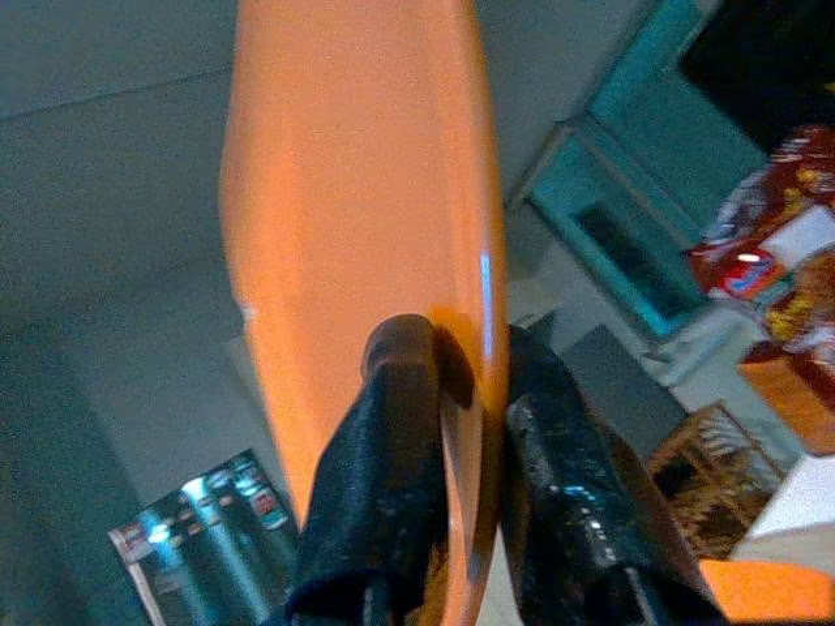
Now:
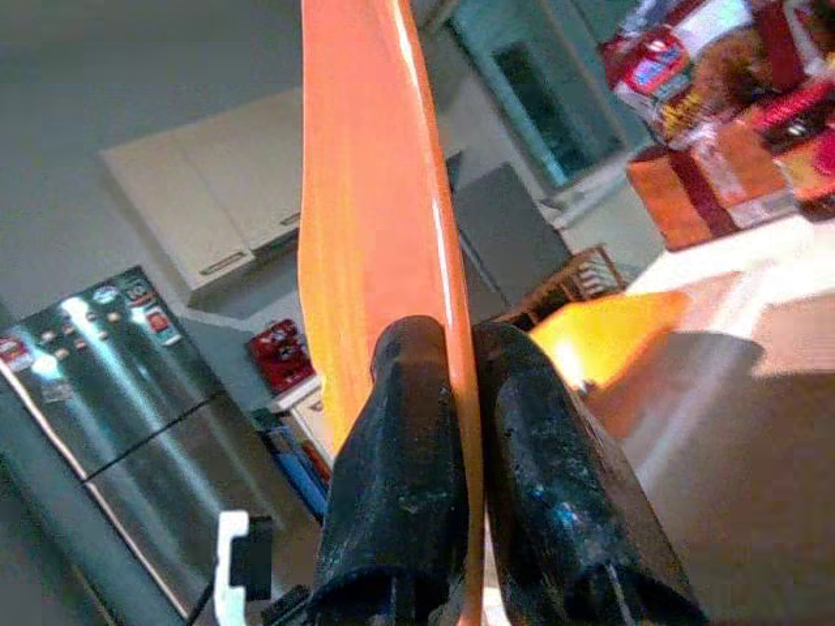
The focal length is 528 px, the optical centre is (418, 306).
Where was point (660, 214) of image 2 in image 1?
[791, 417]
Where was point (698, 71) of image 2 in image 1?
[800, 280]
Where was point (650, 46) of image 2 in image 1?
[739, 257]
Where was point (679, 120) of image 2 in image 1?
[789, 324]
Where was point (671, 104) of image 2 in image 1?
[776, 309]
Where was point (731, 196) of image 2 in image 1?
out of view
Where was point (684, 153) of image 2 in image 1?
[803, 357]
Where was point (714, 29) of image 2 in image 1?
[807, 245]
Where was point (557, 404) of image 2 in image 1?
on the gripper
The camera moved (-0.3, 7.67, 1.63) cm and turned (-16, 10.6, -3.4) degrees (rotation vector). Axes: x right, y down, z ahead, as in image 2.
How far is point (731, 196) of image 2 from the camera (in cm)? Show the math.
Match in image 1: out of view, so can't triangulate
Depth by eye ≈ 52.1 cm
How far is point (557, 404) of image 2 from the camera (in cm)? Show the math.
Match in image 1: it moves with the camera, so can't triangulate
Depth by eye ≈ 6.6 cm
